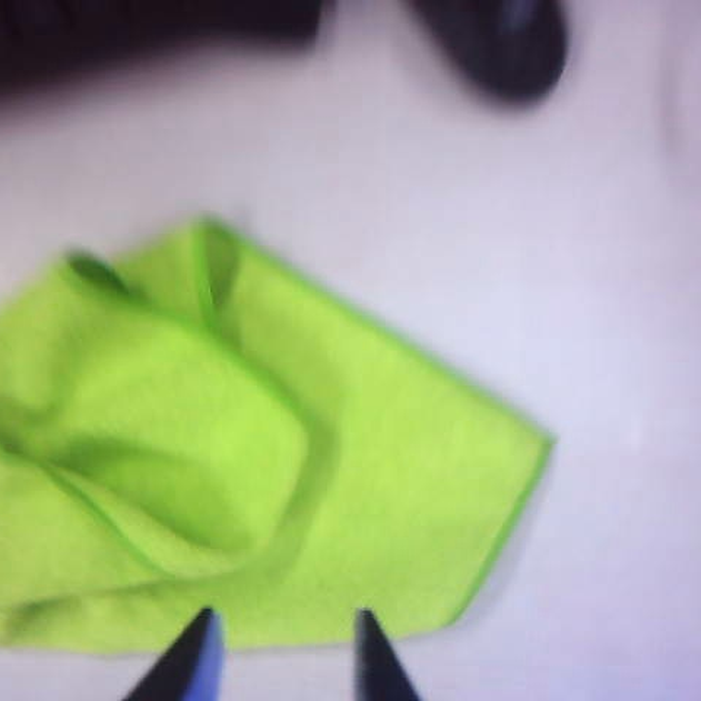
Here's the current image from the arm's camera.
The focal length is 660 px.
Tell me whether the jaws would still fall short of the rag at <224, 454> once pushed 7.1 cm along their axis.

Yes.

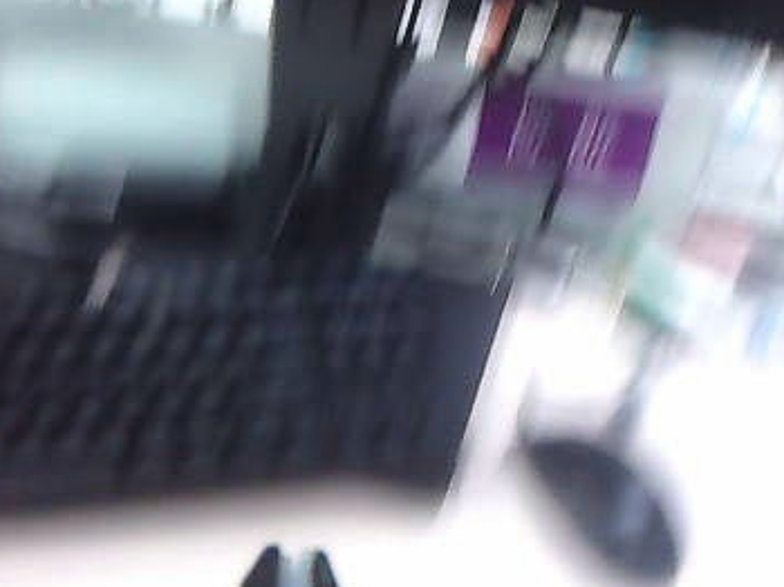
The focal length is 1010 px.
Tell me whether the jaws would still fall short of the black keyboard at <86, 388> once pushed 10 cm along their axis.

Yes.

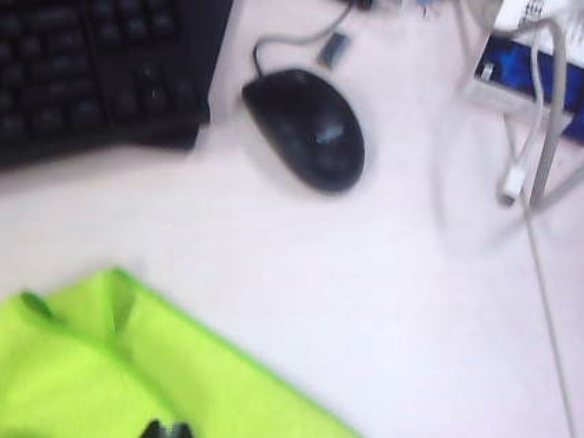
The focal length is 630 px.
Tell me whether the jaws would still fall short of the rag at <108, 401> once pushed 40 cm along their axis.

No.

